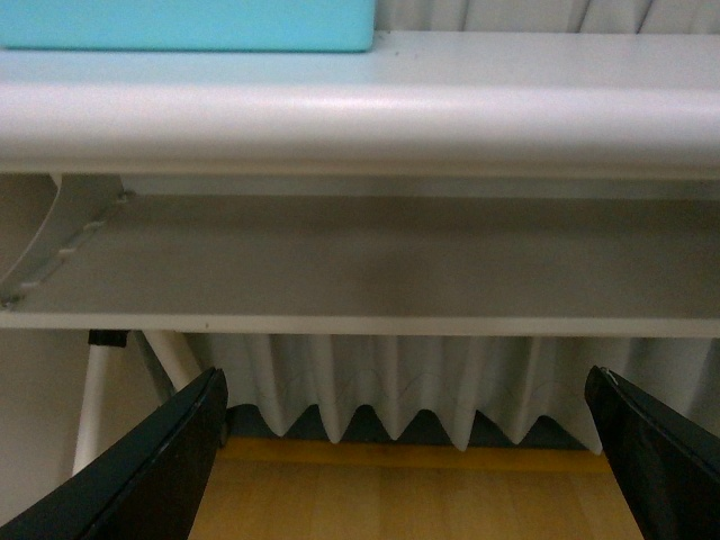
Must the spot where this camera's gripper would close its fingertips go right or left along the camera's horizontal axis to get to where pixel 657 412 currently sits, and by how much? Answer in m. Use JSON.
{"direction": "right", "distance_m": 0.046}

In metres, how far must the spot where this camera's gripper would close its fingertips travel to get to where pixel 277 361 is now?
0.72

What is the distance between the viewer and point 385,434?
86.9cm

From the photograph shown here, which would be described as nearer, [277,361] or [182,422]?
[182,422]

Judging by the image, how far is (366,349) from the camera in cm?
80.4

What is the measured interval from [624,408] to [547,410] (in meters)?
0.86

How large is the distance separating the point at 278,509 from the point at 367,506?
154 millimetres

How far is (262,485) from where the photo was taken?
2.634 ft

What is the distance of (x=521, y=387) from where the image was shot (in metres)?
0.81

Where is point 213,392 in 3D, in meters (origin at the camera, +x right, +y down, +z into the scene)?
(-0.030, 0.023, 0.091)

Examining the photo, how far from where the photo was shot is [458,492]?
791 mm

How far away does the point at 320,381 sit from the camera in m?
0.79

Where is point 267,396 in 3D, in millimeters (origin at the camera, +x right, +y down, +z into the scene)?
(-168, 219, 817)

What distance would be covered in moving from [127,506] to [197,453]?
21 mm

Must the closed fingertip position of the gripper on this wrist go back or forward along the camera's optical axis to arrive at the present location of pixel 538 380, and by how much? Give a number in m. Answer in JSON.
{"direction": "forward", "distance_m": 0.727}

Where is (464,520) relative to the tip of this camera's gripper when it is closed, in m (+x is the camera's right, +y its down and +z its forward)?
(0.169, 0.393, 0.655)

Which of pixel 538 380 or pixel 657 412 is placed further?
pixel 538 380

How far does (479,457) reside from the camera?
0.84 meters

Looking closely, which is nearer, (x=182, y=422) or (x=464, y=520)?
(x=182, y=422)

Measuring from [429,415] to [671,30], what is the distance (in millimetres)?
713

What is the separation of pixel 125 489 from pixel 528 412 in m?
0.88

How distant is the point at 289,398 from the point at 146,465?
0.81 m

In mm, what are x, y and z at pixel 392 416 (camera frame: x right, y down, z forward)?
(60, 260, 832)

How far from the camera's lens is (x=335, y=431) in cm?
83.9

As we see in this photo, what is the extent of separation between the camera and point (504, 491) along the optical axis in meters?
0.79
